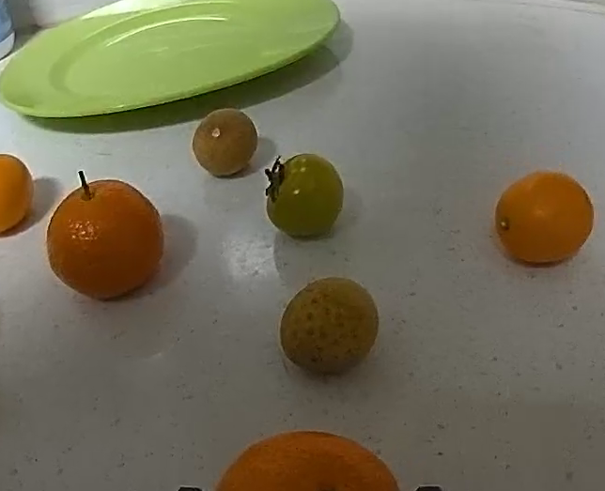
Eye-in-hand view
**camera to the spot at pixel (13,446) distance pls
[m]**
Roughly 0.153 meters.

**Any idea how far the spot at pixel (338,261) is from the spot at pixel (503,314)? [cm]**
It comes to 6.0 centimeters.

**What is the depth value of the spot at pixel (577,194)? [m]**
Close to 0.182 meters.

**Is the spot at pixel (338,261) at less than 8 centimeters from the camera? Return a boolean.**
false

